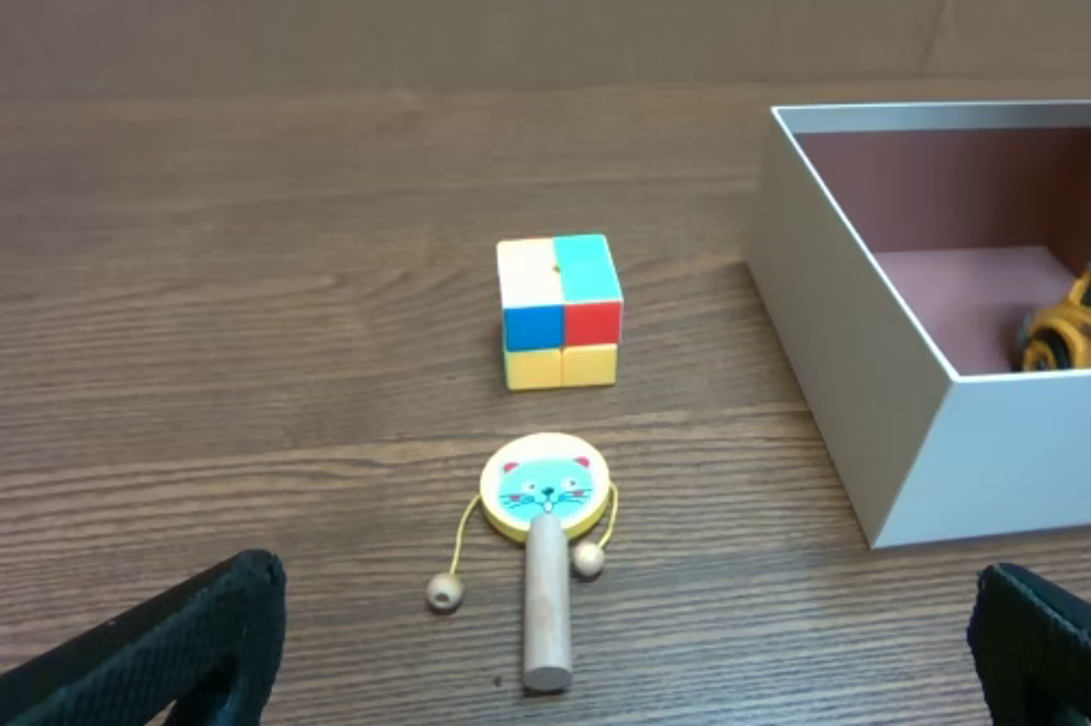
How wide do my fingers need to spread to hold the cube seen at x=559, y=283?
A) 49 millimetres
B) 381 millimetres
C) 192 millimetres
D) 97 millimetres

A)

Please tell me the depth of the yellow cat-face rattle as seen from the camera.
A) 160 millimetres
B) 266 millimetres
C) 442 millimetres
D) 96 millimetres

B)

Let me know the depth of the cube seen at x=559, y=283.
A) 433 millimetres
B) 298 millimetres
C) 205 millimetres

B)

